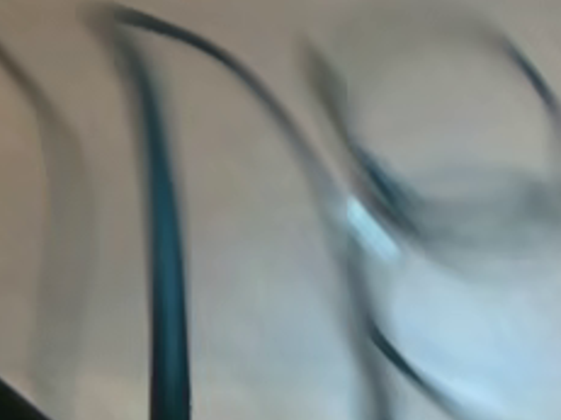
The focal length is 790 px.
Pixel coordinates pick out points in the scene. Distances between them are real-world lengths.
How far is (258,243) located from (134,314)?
0.068 meters

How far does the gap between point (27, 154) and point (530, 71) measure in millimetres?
255

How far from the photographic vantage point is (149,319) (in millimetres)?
368

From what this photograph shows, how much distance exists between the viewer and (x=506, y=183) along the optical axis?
38.6 cm

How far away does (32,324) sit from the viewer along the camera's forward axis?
0.368 m

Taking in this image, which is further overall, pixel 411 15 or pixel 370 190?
pixel 411 15

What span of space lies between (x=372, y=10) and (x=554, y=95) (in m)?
0.099

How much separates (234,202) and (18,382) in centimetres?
13.4

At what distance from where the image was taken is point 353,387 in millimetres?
356

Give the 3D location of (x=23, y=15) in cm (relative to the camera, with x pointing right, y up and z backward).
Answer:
(-14.3, 10.7, -42.5)

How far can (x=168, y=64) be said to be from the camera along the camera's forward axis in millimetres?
412

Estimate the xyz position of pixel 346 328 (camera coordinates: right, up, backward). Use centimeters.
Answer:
(2.9, -5.4, -36.5)

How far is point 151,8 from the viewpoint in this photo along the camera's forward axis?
42.4 cm

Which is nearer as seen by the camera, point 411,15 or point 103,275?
point 103,275

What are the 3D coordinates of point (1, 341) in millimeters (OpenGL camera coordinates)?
(-135, -63, -366)

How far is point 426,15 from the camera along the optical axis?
0.417 meters

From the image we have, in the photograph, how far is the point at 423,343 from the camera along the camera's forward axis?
1.187 feet

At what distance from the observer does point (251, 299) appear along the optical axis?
1.214 ft

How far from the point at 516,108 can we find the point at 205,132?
0.499ft

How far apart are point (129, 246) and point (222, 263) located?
46 mm
